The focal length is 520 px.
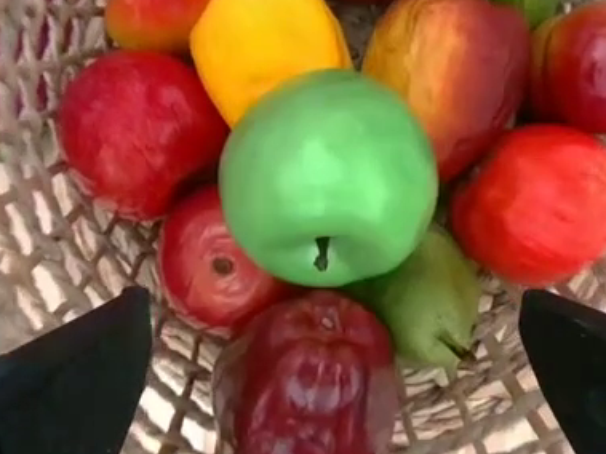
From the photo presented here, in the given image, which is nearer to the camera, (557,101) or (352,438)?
(352,438)

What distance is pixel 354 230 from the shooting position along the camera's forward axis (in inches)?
7.14

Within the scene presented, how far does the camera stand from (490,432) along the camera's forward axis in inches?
9.80

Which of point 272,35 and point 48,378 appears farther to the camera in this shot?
point 272,35

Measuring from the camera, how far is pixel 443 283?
230 mm

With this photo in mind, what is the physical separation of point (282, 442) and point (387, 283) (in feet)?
0.268

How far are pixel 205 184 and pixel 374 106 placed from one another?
0.106m

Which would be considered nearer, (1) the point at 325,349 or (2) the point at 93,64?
(1) the point at 325,349

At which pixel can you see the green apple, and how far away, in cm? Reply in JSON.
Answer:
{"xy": [328, 176], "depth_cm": 17.4}

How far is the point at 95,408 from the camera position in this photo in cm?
8.0

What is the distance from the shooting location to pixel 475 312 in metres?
0.240

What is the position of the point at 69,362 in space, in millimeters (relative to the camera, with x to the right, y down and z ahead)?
(-33, 19, 72)

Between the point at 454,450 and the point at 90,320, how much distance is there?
21.6cm

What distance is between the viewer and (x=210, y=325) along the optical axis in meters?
0.241

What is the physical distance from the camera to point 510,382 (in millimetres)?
266

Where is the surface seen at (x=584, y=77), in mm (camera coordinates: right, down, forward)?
(123, -66, 225)

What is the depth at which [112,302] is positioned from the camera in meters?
0.095

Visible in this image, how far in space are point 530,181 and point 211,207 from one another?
14.3 cm
